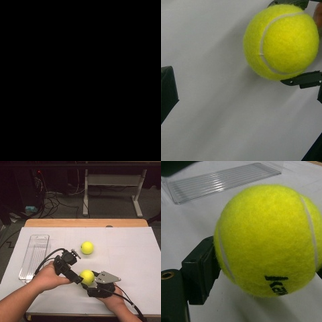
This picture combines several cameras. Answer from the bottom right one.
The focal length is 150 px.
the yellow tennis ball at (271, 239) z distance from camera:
4.9 centimeters
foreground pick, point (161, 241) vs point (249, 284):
point (249, 284)
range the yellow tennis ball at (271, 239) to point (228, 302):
9.5 centimeters
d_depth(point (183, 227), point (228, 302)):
7.5 centimeters
